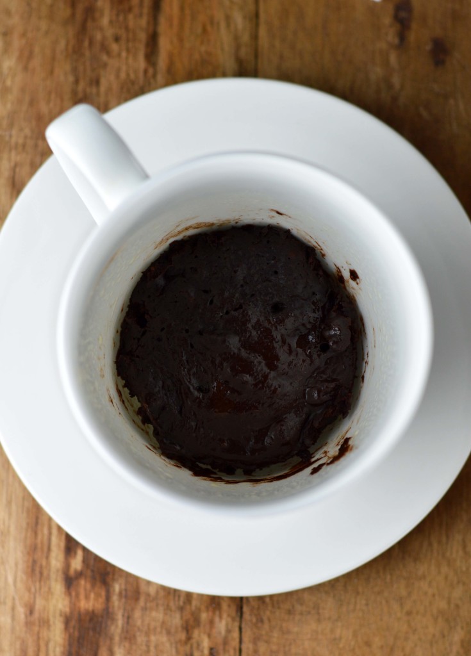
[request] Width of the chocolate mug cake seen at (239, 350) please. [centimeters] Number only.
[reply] 6.8
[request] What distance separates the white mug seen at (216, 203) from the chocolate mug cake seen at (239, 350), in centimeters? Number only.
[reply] 4.7
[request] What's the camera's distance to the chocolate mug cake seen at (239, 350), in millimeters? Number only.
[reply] 261
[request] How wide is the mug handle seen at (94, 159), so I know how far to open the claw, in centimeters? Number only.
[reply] 1.5
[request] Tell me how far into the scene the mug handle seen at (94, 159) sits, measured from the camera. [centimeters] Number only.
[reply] 20.8
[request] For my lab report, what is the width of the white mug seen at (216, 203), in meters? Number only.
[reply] 0.088
